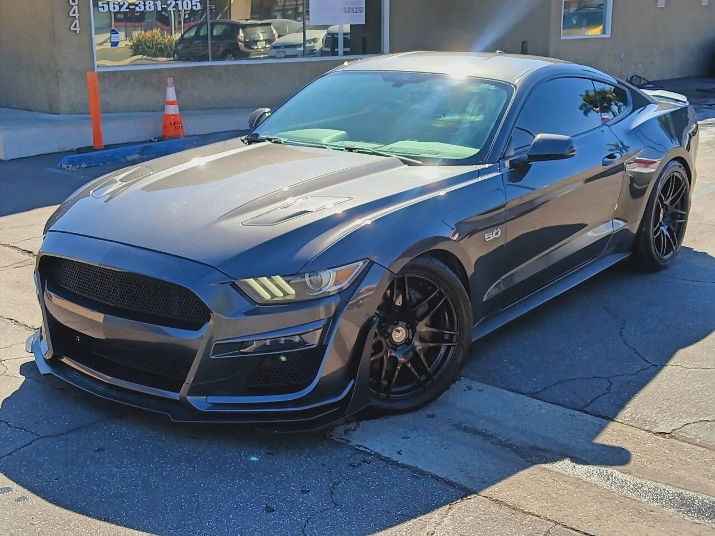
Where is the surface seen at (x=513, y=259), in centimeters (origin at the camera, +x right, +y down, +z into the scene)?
(87, -5, 468)

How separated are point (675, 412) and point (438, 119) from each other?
6.76 ft

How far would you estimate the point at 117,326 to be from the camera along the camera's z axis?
3.68m

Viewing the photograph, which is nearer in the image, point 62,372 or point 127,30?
point 62,372

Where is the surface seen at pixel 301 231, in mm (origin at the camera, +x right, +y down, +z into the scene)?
(-247, -161, 3686)

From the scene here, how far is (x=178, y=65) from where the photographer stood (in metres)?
12.4

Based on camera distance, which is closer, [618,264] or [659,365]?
[659,365]

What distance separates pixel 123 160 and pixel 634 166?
6525mm

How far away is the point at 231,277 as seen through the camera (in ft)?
11.5

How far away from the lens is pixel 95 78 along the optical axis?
33.8ft

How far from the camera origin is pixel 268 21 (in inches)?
520

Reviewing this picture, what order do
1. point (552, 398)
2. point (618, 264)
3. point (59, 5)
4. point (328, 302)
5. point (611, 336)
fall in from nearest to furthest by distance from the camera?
1. point (328, 302)
2. point (552, 398)
3. point (611, 336)
4. point (618, 264)
5. point (59, 5)

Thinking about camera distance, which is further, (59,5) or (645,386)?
(59,5)

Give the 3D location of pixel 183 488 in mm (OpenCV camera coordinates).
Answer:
(-703, 893, 3391)

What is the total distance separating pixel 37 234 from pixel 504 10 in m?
11.7

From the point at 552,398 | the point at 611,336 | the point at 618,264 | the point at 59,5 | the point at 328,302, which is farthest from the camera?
the point at 59,5

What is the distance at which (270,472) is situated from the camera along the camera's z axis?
3.52 m

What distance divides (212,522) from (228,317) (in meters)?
0.81

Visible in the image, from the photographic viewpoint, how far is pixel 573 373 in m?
4.61

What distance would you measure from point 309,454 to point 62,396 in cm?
134

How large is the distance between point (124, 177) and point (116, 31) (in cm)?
805

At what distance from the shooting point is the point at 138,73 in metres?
12.1

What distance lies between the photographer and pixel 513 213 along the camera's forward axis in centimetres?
462
